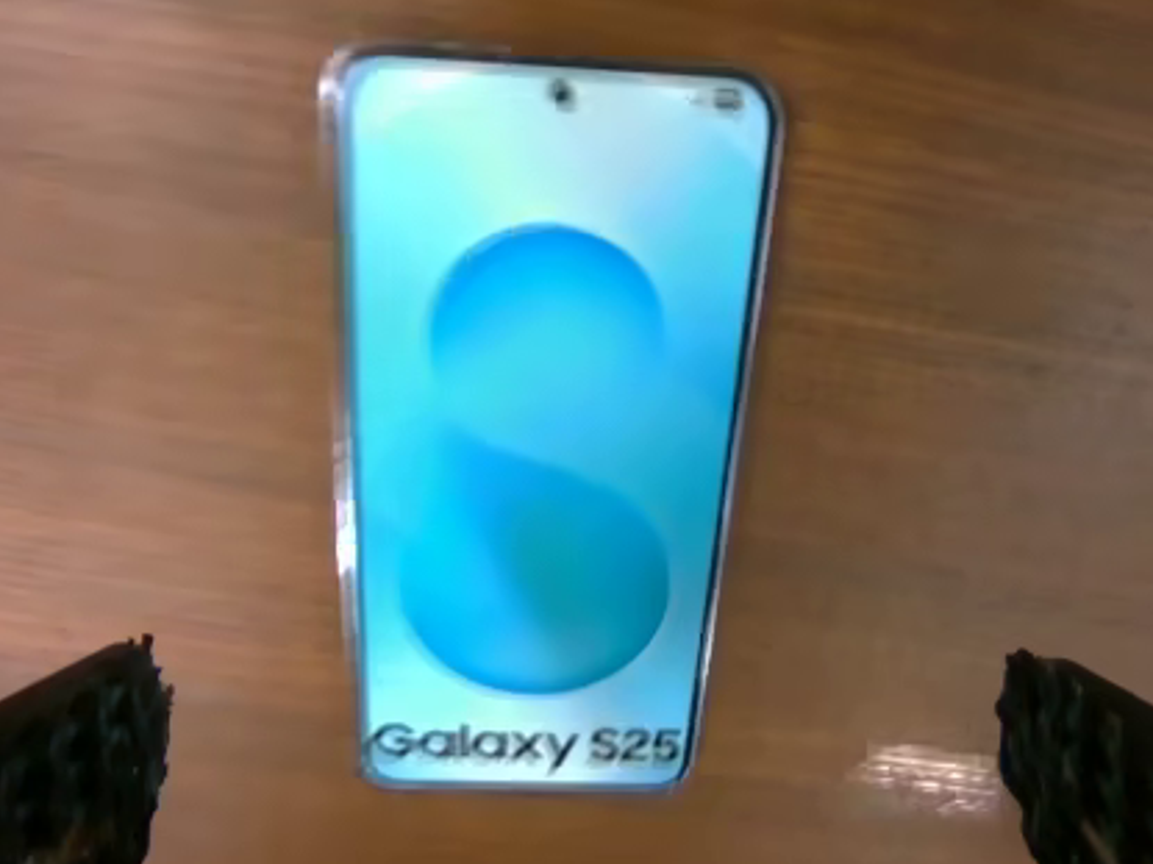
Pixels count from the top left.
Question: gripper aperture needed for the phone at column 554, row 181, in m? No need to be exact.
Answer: 0.07

